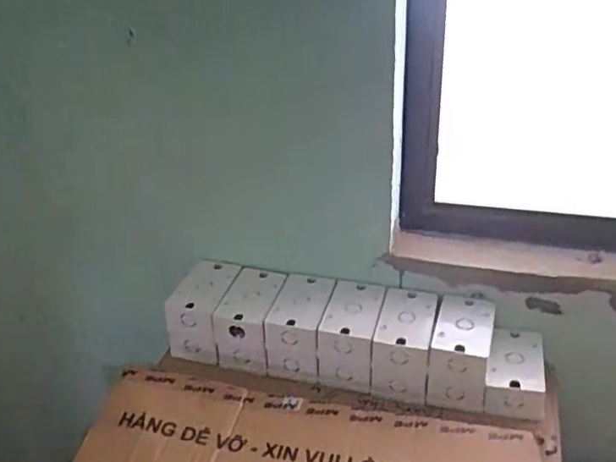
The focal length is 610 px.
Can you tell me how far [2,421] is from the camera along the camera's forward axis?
1.11 metres

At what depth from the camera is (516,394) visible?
2.177 ft

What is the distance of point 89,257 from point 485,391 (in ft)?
2.00

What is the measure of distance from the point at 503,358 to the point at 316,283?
0.786 ft

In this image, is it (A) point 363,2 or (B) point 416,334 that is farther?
(B) point 416,334

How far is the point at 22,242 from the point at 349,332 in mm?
547

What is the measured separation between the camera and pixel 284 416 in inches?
25.87

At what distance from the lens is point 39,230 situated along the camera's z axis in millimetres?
908

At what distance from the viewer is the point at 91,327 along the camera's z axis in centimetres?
102.2

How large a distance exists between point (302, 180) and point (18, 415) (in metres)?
0.80

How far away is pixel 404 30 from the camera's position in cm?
69.9

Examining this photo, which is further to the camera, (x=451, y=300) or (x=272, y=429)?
(x=451, y=300)

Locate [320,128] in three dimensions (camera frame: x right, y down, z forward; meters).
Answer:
(0.011, -0.090, 0.537)

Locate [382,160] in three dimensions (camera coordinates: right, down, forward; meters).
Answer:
(0.084, -0.080, 0.689)

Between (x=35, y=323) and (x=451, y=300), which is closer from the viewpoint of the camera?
(x=451, y=300)

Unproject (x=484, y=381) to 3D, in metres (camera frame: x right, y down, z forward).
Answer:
(0.194, 0.165, 0.667)

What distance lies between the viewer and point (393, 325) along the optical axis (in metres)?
0.70

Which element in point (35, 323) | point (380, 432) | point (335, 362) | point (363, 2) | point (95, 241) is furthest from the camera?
point (35, 323)

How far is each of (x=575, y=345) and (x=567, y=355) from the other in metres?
0.02

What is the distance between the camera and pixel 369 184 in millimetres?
686

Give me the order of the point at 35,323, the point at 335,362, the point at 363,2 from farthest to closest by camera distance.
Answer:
the point at 35,323 → the point at 335,362 → the point at 363,2

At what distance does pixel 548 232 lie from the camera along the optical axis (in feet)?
2.57

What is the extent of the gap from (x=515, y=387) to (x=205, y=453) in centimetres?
33.8
